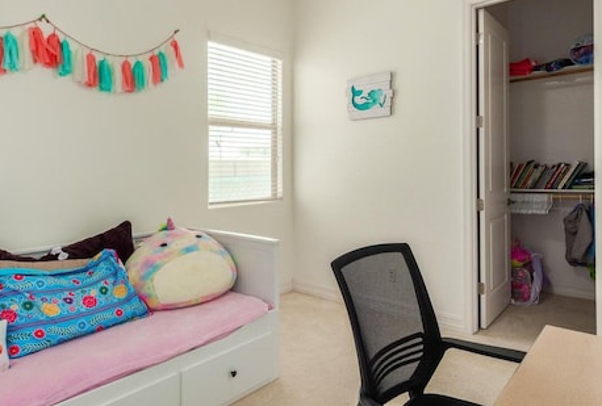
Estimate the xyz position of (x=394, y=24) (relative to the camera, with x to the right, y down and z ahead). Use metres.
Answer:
(0.73, -1.38, 3.11)

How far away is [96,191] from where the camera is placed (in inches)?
105

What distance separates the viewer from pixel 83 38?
256 centimetres

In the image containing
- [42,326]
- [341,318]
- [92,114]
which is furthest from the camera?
[341,318]

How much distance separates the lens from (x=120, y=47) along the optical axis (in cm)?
273

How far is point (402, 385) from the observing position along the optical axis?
1.29 m

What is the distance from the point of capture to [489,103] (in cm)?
288

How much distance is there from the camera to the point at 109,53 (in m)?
2.68

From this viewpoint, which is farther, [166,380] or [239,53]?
[239,53]

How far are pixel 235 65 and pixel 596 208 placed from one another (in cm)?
277

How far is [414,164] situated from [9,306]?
253 cm

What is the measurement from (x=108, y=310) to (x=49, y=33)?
1.61 m

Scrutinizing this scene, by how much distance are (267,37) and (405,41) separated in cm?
124

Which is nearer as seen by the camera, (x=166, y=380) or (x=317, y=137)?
(x=166, y=380)

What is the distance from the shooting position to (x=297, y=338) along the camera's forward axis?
2.96 metres

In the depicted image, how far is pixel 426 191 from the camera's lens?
120 inches

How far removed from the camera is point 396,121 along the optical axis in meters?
3.18

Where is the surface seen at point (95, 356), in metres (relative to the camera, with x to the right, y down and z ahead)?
(-0.80, 0.60, 1.74)

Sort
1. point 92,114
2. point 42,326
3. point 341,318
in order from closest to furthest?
point 42,326
point 92,114
point 341,318

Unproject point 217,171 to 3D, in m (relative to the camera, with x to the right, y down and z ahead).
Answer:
(-0.66, -0.26, 3.39)

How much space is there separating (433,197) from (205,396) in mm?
1958

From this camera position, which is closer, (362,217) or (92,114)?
(92,114)

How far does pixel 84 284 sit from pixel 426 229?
222 cm
